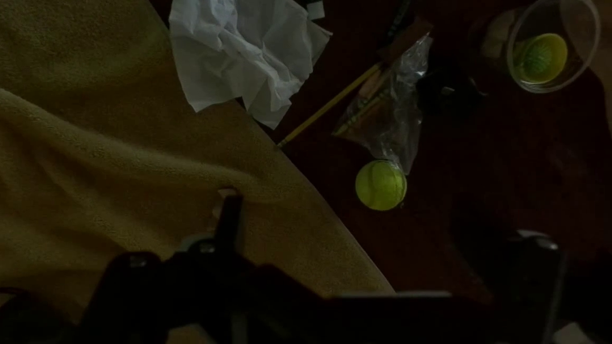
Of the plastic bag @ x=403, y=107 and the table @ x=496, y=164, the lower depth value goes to the plastic bag.
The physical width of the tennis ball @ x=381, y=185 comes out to 6.2 cm.
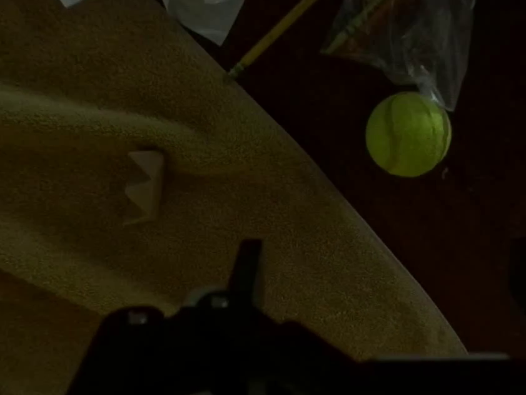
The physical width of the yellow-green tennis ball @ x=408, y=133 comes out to 6.2 cm.
